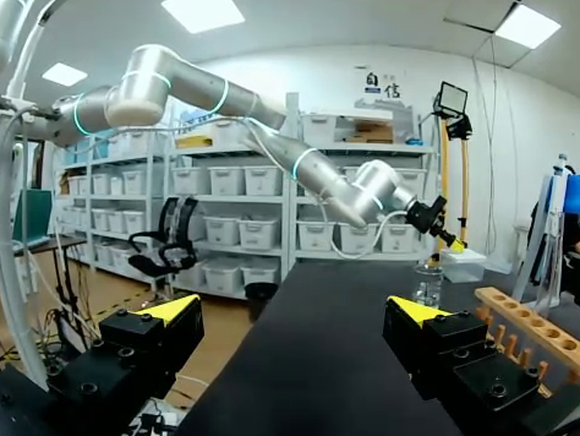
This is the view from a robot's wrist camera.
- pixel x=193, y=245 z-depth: 2.2 metres
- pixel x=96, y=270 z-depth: 2.6 metres
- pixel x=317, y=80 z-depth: 2.4 metres
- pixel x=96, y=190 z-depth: 2.5 metres
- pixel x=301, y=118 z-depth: 1.9 metres
